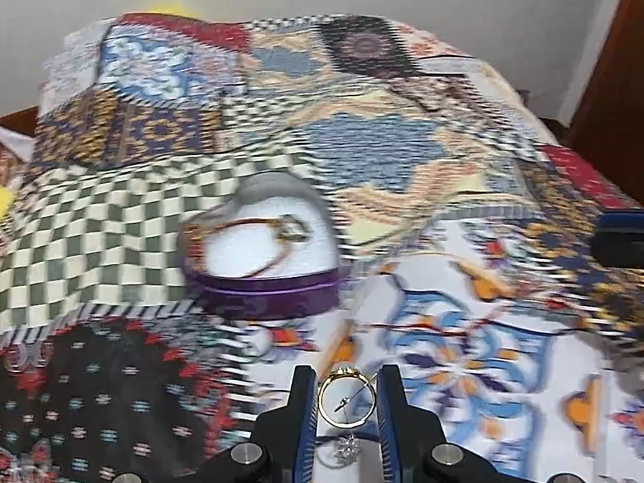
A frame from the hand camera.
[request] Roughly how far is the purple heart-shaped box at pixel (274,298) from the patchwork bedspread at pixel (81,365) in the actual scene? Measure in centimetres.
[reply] 11.9 centimetres
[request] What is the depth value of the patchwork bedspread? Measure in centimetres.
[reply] 17.9 centimetres
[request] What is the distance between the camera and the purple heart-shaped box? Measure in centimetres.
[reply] 21.2 centimetres
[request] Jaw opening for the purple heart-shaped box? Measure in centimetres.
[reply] 9.1 centimetres
